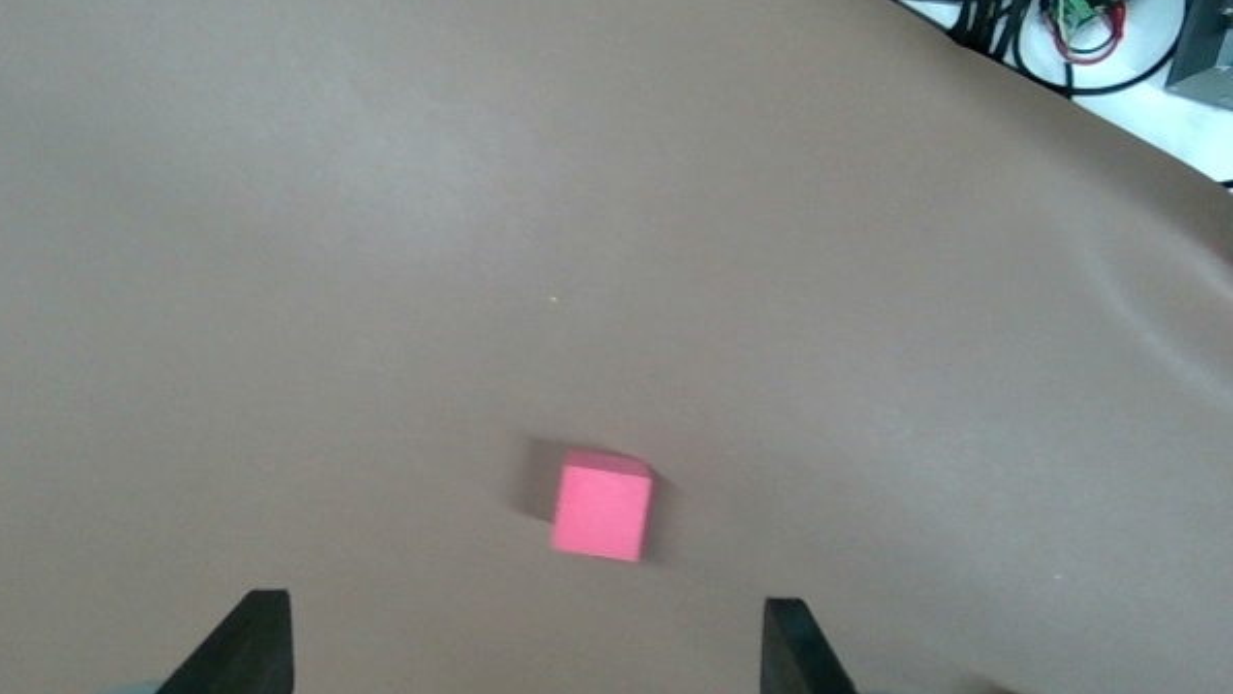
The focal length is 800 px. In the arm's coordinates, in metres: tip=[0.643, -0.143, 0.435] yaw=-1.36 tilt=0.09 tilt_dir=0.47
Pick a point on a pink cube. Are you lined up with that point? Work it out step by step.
Pink cube: at (606, 486)
Spot straight below the gripper: (580, 421)
Gap right in the image ≈ 0.018 m
Gap up in the image ≈ -0.039 m
Image right, in the arm's axes = (cos(yaw), sin(yaw)) = (cos(-1.36), sin(-1.36)) = (0.209, -0.978)
Image up, in the arm's axes = (-sin(yaw), cos(yaw)) = (0.978, 0.209)
Move = gap right * image right + gap up * image up = 0.018 * (0.209, -0.978) + (-0.039) * (0.978, 0.209) = (-0.034, -0.026) m
New position = tip + move = (0.643, -0.143) + (-0.034, -0.026) = (0.609, -0.169) m
Distance to move = sqrt((-0.034)^2 + (-0.026)^2) = 0.043 m
Lined up (within 0.02 m)? 0.043 >= 0.02, so no
